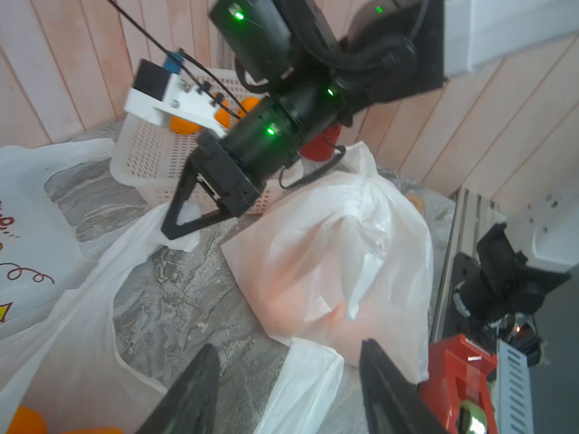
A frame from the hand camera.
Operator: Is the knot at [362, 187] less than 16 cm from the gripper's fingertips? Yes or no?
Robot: No
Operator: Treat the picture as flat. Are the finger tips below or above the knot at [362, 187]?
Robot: Below
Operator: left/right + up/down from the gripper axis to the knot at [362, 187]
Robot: Right: 8.0 cm, down: 3.5 cm
